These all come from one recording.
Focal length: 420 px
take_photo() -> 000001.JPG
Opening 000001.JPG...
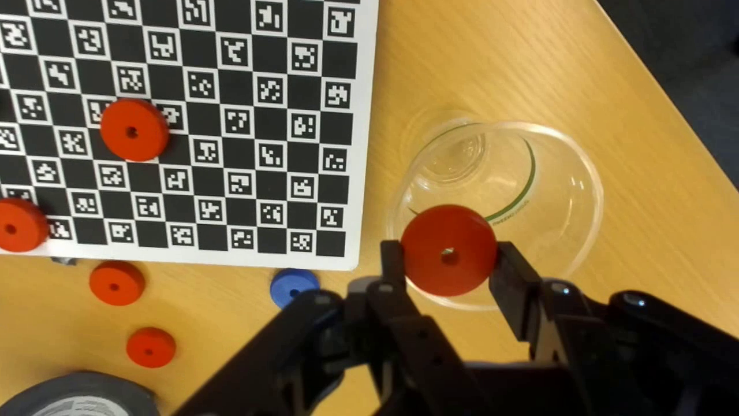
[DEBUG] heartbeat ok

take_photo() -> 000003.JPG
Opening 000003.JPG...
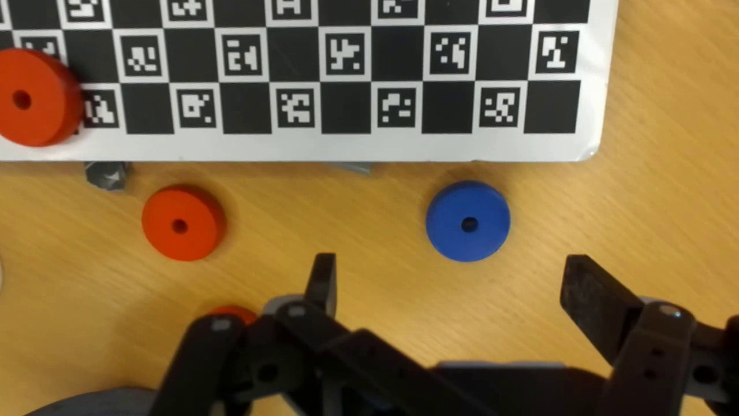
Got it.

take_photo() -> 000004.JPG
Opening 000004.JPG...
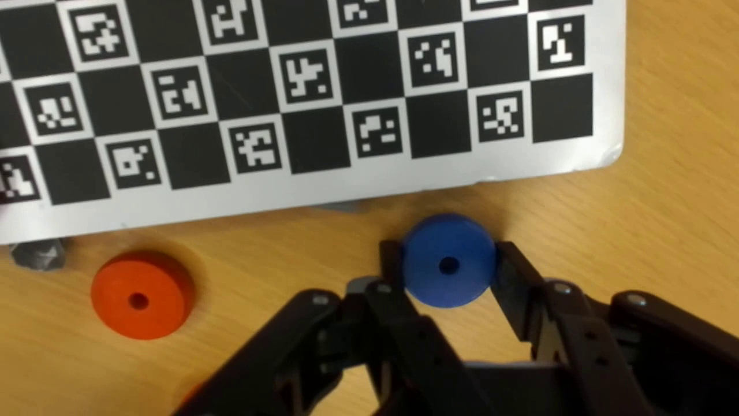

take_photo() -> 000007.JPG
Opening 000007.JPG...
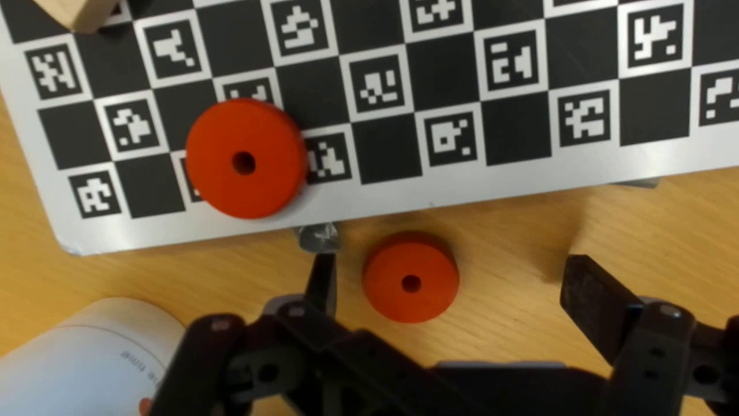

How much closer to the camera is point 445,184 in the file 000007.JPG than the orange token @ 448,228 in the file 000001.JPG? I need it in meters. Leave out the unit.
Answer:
0.026
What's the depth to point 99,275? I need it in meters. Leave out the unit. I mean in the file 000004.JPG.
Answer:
0.160
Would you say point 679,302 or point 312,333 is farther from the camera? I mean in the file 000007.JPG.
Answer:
point 679,302
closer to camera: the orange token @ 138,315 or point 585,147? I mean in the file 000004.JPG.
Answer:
point 585,147
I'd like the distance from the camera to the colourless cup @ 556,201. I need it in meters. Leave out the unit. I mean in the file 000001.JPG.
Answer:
0.304
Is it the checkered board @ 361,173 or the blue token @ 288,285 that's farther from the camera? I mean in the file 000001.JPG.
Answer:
blue token
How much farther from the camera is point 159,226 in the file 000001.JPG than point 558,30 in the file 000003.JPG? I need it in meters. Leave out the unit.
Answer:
0.125
